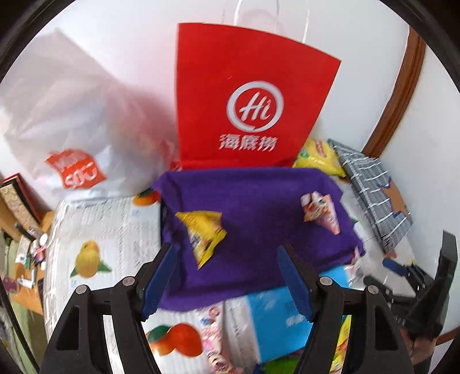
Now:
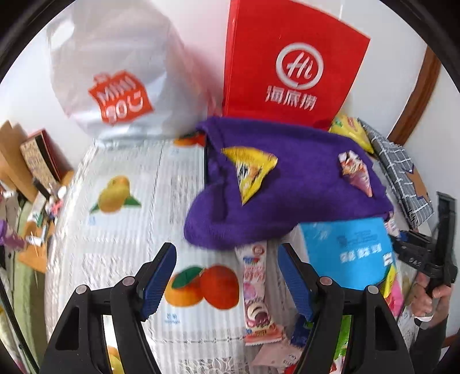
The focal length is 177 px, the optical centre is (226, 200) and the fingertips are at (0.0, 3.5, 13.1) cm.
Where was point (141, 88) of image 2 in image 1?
[92, 160]
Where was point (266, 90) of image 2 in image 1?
[219, 139]
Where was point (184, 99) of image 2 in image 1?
[134, 163]
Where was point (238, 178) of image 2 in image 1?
[191, 245]
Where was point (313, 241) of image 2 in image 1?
[259, 311]
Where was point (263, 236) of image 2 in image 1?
[220, 297]
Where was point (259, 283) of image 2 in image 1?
[216, 340]
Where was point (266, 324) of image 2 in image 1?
[225, 370]
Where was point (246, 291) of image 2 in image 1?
[206, 345]
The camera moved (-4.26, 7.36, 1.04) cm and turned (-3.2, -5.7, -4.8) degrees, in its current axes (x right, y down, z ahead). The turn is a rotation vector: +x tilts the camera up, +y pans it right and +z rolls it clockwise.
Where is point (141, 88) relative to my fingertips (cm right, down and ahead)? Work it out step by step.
In image 1: (92, 160)
Lens distortion: too large to triangulate
Depth ~ 18.8 cm
Right of the camera ~ -11.7 cm
Down from the camera ~ -15.4 cm
Offset = (right, down, depth) - fingertips = (-11.7, -15.4, 18.8) - (0.0, 3.5, 13.1) = (-11.7, -18.9, 5.7) cm
Between the fingers? no
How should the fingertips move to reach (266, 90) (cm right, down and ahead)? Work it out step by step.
In image 1: (219, 139)
Lens distortion: too large to triangulate
Depth ~ 25.0 cm
Right of the camera ~ 6.7 cm
Down from the camera ~ -18.3 cm
Offset = (right, down, depth) - fingertips = (6.7, -18.3, 25.0) - (0.0, 3.5, 13.1) = (6.7, -21.8, 11.9) cm
Between the fingers? no
